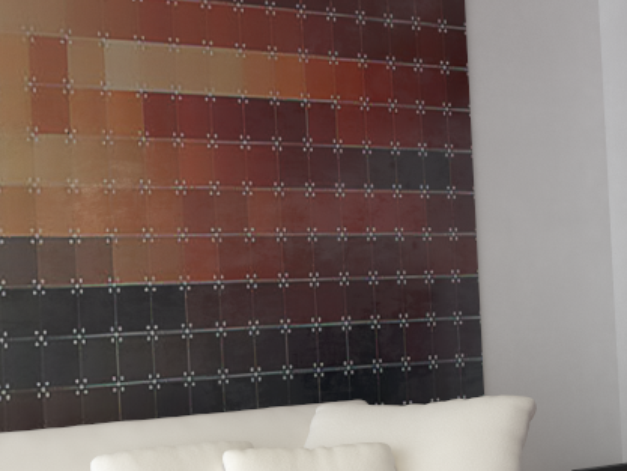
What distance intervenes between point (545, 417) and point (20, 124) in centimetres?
203

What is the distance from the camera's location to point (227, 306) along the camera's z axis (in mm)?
4146

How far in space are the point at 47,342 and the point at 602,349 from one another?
2.01m

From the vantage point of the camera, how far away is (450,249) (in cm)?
451

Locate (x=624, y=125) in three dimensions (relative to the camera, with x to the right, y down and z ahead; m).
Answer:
(1.13, -0.40, 4.77)

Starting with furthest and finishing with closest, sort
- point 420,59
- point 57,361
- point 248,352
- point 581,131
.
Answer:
point 581,131
point 420,59
point 248,352
point 57,361

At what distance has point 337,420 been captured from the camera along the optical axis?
334cm

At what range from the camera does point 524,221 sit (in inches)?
184

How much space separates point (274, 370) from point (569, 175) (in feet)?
4.46

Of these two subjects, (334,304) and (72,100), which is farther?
(334,304)

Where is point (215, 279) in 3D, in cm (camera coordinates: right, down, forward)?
(-29, 13, 414)

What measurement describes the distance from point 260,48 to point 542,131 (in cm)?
111

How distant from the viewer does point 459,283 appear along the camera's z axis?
452cm

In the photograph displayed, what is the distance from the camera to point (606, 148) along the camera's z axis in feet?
16.0

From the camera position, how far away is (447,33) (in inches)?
180

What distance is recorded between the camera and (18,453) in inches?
123

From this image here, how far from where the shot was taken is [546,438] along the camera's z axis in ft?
15.2

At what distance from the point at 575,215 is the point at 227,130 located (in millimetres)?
1363

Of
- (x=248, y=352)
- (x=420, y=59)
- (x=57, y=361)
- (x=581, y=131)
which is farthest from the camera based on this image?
(x=581, y=131)

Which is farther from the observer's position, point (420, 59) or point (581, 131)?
point (581, 131)

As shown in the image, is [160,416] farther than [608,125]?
No

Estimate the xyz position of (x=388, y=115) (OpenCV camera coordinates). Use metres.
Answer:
(0.25, -0.40, 4.45)

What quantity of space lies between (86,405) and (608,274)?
1.97m
